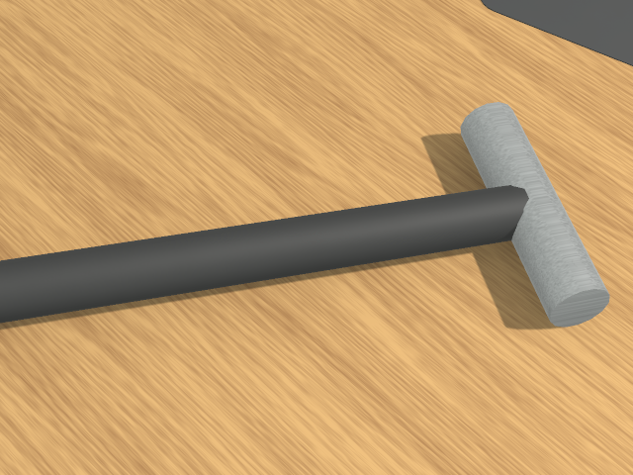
Give me the range from the camera to the surface at 240,244. I need it in inches. Digits only. -> 18.1
Can you tell if the surface at 295,27 is more than 10 in away from the camera? -> yes
Please report the distance between the lens and the hammer at pixel 338,241. I need it in inches. Digits only. -> 18.5
The surface at 305,47 — depth? I need it in inches. Digits only. -> 22.7
I need the actual distance from the hammer at pixel 338,241 to the surface at 350,16, not the on-screen one. I need it in inches. Digits only. -> 6.8
is the surface at 11,248 closer than 30 in to the camera -> yes
In this picture, how far from the camera is the surface at 73,299? I need it in inches. Digits only. -> 17.5
